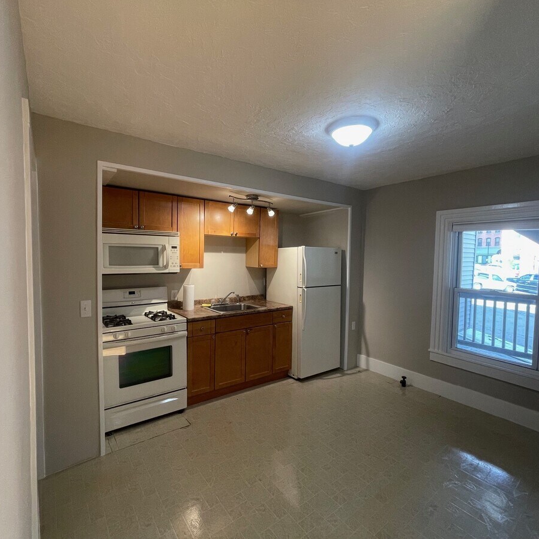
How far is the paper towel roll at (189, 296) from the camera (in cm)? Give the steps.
Edges: (188, 284), (188, 311)
True span ~ 30.4 cm
Span in pixels = 311 - 284 = 27 px
Focal length ~ 290 px
Distance = focal length * true span / span in pixels = 290 * 30.4 / 27 = 326.5 cm
